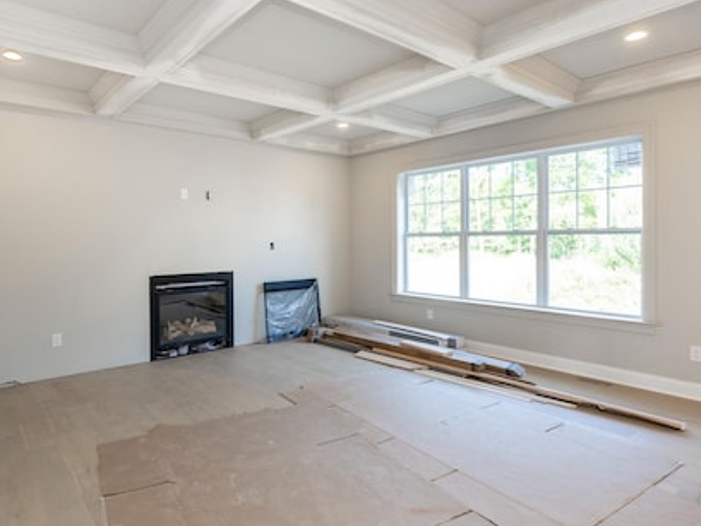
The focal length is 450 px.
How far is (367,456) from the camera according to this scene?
2666 millimetres

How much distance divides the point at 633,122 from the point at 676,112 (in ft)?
0.93

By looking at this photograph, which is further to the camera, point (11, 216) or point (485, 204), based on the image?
point (485, 204)

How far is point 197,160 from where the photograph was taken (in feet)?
16.0

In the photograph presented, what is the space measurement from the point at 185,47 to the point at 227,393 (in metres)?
2.63

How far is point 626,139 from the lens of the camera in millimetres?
4172

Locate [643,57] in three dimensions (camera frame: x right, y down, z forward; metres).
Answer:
(2.20, -1.58, 3.66)

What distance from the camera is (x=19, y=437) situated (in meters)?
2.73

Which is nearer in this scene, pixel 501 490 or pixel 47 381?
pixel 501 490

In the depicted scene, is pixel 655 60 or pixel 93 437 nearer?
pixel 93 437

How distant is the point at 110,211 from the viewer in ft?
13.9

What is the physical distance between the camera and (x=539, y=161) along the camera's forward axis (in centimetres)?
474

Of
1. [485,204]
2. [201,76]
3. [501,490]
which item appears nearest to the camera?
[501,490]

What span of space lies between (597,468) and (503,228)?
2842 mm

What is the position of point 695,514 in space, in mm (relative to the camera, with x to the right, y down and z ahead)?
(1533, 1133, 2270)

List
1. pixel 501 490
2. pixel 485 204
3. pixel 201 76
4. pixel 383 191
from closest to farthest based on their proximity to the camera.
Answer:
pixel 501 490
pixel 201 76
pixel 485 204
pixel 383 191

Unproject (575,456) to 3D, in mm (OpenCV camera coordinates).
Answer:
(1261, 1104, 2786)

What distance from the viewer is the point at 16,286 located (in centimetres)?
368

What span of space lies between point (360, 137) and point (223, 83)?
2896 mm

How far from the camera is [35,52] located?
8.29 feet

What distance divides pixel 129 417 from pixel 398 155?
4364 mm

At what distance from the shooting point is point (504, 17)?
2906 mm

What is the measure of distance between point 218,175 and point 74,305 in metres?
2.08
